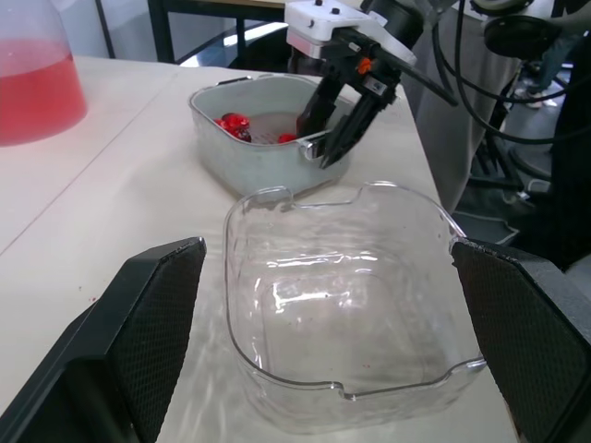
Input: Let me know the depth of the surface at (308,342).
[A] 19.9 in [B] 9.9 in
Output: B
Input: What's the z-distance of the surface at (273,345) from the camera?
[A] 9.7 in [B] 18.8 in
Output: A
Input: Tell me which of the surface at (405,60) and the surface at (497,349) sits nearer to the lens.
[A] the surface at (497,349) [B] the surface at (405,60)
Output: A
